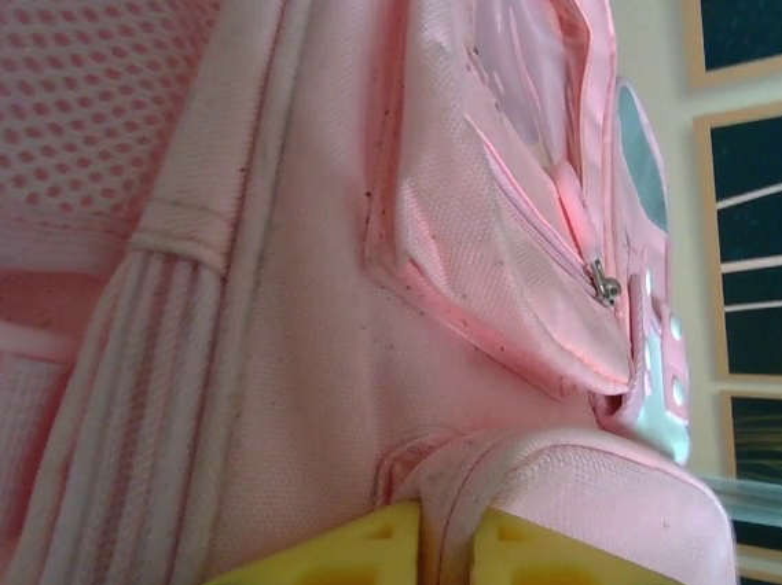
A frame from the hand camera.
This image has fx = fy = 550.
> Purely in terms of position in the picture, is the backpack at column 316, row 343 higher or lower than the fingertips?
The backpack at column 316, row 343 is higher in the picture.
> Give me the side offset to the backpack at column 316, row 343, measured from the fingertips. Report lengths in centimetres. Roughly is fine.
2 cm left, roughly.
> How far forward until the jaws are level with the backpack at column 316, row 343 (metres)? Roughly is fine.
Roughly 0.01 m ahead of the tips.
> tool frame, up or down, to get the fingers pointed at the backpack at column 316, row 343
It's up.
